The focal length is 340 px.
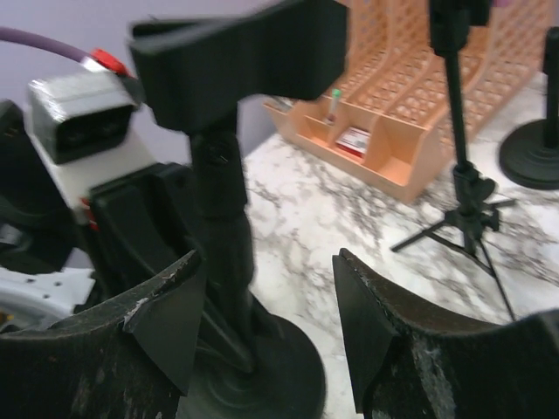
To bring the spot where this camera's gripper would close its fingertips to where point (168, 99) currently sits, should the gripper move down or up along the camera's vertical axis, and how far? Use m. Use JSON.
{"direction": "up", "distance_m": 0.054}

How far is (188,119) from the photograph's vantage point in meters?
0.110

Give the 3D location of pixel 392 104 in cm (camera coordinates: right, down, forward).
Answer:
(19.2, -18.8, 59.4)

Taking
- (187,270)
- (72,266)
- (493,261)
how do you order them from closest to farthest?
(187,270)
(493,261)
(72,266)

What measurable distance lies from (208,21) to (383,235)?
15.96 inches

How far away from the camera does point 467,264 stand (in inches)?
15.61

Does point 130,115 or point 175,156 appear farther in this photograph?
point 175,156

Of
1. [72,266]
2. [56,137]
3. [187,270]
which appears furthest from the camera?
[72,266]

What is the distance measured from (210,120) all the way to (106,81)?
0.301ft

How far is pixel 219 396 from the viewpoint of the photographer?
0.215 meters

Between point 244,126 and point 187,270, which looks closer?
point 187,270

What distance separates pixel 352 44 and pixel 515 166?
1.378 ft

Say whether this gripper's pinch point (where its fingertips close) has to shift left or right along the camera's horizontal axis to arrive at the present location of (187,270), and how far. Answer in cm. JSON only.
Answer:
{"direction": "left", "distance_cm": 2.7}

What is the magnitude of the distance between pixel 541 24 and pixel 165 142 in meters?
0.636

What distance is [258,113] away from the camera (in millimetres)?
743

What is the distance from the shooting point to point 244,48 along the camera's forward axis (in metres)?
0.111

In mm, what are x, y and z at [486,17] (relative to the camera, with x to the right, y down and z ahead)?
(108, -103, 179)

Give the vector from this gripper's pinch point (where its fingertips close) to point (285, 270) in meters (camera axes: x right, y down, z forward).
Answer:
(0.010, 0.067, 0.361)

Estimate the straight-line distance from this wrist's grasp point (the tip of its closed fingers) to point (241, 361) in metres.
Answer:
0.075

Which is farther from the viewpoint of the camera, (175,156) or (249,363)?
(175,156)

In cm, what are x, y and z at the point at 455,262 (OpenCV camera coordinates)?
(20.6, 6.0, 40.5)

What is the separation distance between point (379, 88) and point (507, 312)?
0.462m

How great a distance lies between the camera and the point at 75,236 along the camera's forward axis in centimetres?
24.6

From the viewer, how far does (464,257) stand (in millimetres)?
404

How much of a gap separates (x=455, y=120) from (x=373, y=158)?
26.8 cm

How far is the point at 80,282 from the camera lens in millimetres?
426

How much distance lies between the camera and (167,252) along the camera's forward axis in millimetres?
193
